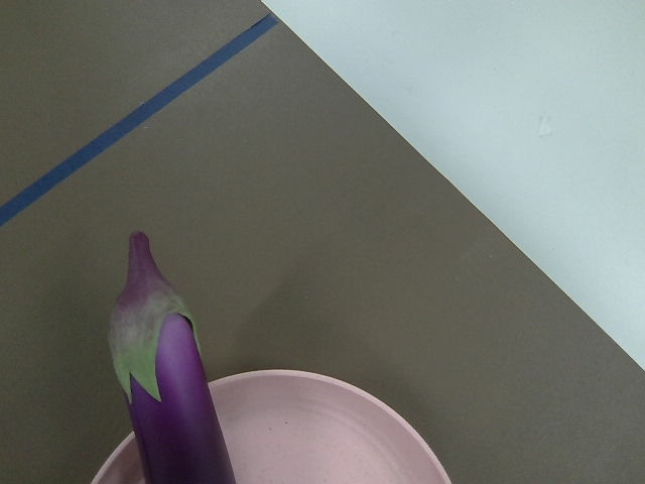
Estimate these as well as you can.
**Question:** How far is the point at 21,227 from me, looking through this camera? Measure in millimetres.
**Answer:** Approx. 278 mm

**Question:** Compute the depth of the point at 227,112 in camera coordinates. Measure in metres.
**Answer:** Approx. 0.308 m

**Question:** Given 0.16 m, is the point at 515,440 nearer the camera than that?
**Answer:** No

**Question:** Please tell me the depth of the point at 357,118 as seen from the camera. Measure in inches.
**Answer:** Approx. 12.4 in

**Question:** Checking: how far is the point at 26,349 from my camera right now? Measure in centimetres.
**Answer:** Approx. 26.2 cm

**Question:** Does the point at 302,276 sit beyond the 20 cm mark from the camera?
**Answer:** Yes

